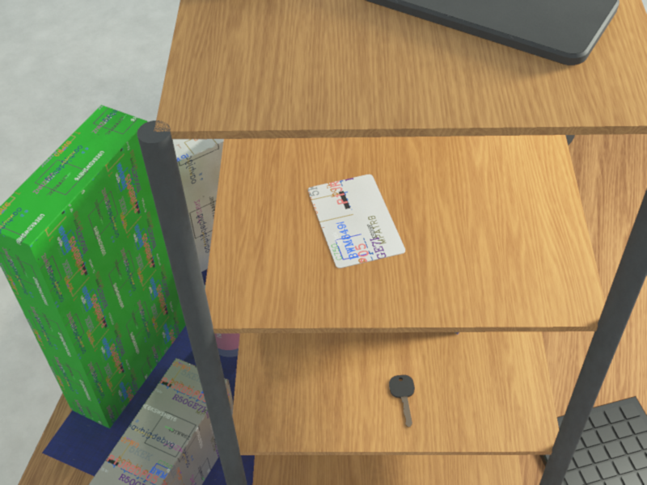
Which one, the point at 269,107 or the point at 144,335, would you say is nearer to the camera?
the point at 269,107

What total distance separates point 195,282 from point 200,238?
532 mm

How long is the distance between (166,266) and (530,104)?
591 millimetres

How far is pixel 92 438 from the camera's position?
3.254 feet

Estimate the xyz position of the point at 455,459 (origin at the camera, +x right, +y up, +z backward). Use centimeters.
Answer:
(14.3, -23.5, -95.7)

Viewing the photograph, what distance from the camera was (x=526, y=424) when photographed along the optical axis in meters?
0.77

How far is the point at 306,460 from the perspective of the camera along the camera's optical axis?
961 mm

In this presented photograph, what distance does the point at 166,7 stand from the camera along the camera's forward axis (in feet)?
8.75

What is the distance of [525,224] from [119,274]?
430mm

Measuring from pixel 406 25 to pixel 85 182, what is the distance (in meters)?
0.38

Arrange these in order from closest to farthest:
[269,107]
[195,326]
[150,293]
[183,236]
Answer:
[269,107] → [183,236] → [195,326] → [150,293]

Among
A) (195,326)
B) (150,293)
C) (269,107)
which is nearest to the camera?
(269,107)

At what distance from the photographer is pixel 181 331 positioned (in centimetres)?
108.2

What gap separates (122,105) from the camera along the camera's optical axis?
2.38 meters

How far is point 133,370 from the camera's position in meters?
1.00

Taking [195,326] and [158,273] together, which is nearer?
[195,326]

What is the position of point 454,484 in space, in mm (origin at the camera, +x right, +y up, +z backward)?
(140, -257, -938)

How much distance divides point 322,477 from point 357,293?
14.88 inches

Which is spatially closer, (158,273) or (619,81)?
(619,81)

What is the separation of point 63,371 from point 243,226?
36.3 centimetres

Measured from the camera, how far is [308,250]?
665 millimetres

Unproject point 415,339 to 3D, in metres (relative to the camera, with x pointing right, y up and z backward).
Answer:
(0.087, -0.092, -0.834)

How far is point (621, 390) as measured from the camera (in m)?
1.01
